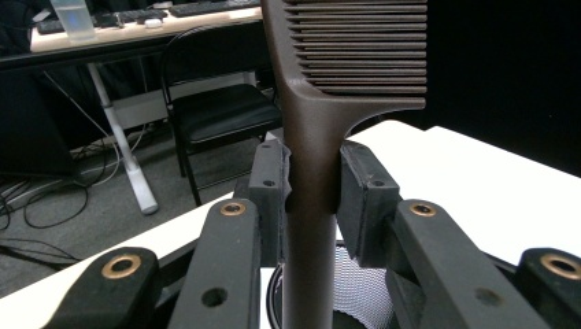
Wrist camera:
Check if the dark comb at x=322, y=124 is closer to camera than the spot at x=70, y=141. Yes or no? Yes
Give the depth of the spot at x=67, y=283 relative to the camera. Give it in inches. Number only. 13.2
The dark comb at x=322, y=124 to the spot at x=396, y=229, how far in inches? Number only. 1.4
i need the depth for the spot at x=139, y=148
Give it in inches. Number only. 70.0
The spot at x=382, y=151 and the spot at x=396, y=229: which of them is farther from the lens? spot at x=382, y=151
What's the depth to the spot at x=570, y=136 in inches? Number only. 31.6
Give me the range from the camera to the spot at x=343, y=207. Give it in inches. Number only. 3.5
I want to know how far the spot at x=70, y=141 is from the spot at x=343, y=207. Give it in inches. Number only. 73.6
